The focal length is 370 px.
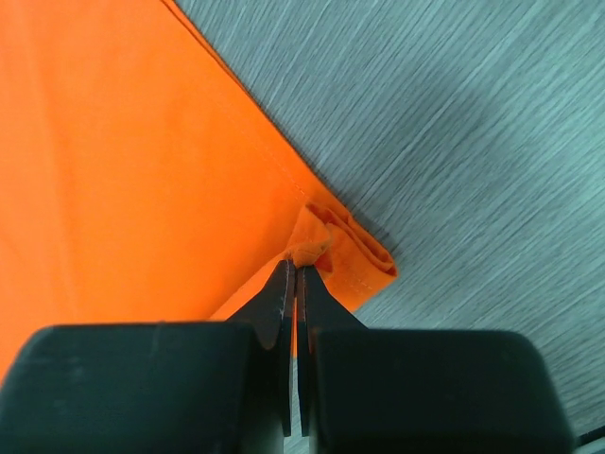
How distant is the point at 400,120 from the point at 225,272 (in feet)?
0.46

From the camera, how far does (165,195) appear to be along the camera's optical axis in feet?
0.77

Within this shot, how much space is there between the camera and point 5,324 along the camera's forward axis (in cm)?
38.3

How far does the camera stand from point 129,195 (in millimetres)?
248

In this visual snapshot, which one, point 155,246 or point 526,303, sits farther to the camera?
point 155,246

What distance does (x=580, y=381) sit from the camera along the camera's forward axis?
0.553 feet

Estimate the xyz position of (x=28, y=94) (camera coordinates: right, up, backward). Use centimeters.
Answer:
(-19.5, 9.4, -26.0)

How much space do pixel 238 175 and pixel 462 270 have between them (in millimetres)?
126

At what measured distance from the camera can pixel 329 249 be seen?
0.581 ft

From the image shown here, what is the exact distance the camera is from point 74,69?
0.24 m

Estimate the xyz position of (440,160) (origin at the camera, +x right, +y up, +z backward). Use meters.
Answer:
(0.061, 0.029, -0.163)

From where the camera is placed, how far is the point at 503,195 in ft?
0.52

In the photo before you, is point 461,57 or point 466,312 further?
point 466,312

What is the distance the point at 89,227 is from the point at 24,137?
3.32 inches

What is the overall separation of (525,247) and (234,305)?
0.525ft

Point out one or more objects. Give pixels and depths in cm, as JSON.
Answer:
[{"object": "bunched hem", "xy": [346, 252], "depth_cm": 18.3}]

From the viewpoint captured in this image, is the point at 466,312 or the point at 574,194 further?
the point at 466,312

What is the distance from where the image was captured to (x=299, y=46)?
0.17 m
